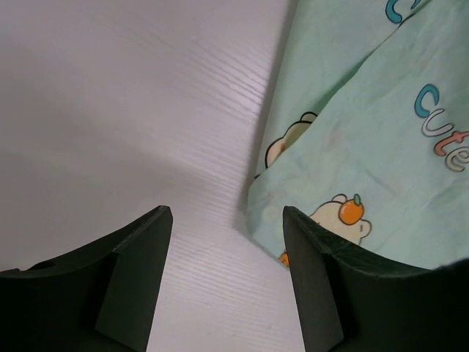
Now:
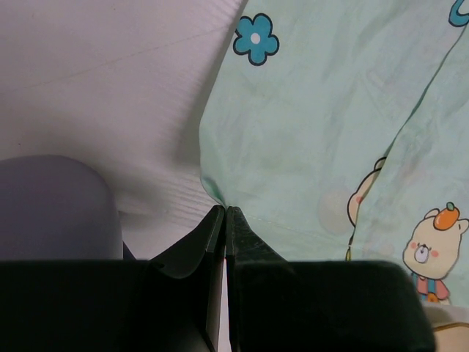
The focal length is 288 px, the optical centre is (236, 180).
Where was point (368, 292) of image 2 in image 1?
on the gripper
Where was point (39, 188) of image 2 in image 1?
out of view
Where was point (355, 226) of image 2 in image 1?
out of view
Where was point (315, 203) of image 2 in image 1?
out of view
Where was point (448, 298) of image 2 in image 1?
out of view
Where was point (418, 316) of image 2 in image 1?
on the gripper
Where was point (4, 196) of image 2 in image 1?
out of view
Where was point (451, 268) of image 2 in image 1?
out of view
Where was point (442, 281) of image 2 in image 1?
out of view
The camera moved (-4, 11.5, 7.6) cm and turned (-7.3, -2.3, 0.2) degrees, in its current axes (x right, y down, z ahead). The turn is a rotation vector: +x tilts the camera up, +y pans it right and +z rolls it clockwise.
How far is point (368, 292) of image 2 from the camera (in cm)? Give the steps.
Same point in image 1: it moves with the camera, so can't triangulate
Depth ~ 3.1 cm
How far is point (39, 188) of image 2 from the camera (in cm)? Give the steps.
Same point in image 1: out of view, so can't triangulate
Depth ~ 13.2 cm
